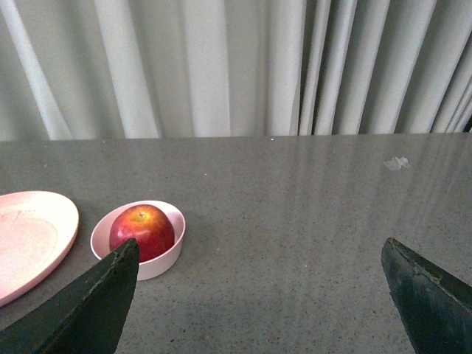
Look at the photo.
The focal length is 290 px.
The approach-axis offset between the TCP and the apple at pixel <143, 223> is 0.200 meters.
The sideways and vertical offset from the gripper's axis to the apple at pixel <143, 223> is 0.119 meters to the left and 0.149 meters down.
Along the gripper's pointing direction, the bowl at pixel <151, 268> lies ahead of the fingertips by 0.176 meters.
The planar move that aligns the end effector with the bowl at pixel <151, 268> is 0.111 meters to the left and 0.199 meters down.
